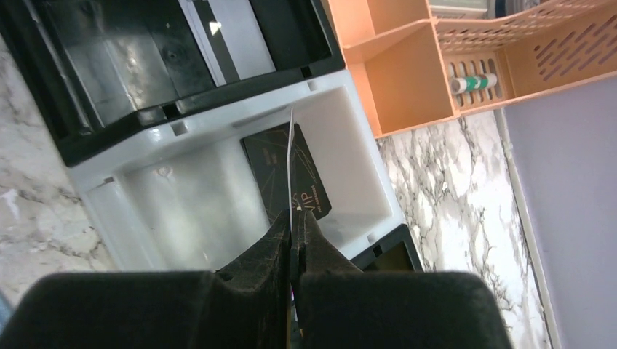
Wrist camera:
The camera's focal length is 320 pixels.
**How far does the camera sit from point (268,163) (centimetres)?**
roughly 26.7cm

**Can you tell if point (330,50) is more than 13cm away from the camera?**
yes

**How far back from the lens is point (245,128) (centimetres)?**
roughly 25.1cm

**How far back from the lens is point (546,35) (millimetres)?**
roughly 397mm

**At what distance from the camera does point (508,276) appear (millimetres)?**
roughly 434mm

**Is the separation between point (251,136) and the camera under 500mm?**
yes

